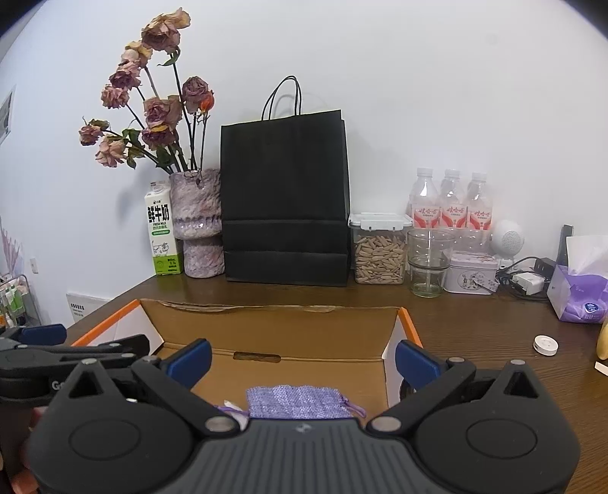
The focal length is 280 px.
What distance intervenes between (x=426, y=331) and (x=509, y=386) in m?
0.33

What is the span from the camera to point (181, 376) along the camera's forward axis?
0.10m

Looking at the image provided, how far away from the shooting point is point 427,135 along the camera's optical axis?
51.6 centimetres

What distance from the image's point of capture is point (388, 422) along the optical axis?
0.06m

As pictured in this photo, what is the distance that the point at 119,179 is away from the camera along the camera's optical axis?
727 mm

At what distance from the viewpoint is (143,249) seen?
785mm

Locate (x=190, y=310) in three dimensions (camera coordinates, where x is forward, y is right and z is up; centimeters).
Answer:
(32.8, -14.1, -4.5)

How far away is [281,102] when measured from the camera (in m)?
0.56

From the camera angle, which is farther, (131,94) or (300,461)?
(131,94)

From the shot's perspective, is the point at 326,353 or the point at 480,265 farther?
the point at 480,265

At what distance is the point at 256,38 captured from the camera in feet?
1.67

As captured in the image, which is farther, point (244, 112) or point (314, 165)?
point (244, 112)

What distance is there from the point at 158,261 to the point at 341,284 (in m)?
0.46

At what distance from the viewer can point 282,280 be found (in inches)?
22.48

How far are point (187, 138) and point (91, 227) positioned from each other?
0.61 metres

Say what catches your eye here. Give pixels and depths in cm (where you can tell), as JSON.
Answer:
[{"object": "tissue pack", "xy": [581, 296]}, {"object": "small white lid", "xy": [545, 345]}, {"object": "purple knitted pouch", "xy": [300, 401], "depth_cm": 23.2}]

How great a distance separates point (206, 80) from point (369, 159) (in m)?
0.47

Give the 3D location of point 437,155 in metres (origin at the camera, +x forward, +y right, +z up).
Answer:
(0.526, 0.287, 0.259)
